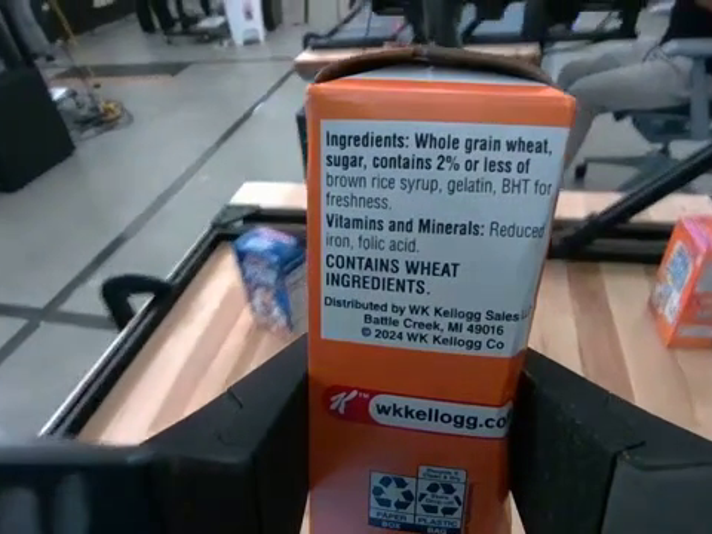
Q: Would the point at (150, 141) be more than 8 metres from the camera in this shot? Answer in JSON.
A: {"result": false}
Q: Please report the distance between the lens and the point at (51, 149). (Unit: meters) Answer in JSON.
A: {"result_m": 3.34}
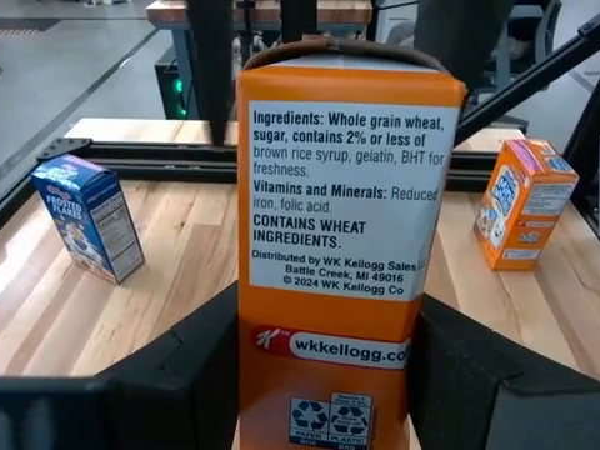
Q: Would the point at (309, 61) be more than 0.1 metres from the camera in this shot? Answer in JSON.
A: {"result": false}
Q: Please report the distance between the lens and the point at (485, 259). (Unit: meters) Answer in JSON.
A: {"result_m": 0.46}
